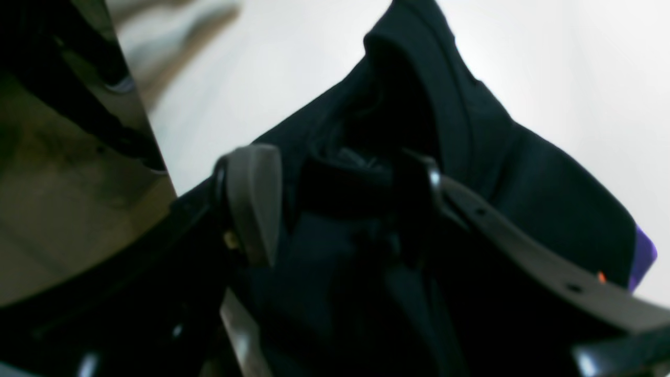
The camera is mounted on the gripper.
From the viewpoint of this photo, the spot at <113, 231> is 98.6 cm away.
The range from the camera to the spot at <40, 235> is 98.9 cm.
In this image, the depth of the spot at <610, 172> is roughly 20.8 cm.
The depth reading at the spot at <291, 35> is 23.9 cm.
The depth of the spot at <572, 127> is 21.6 cm.
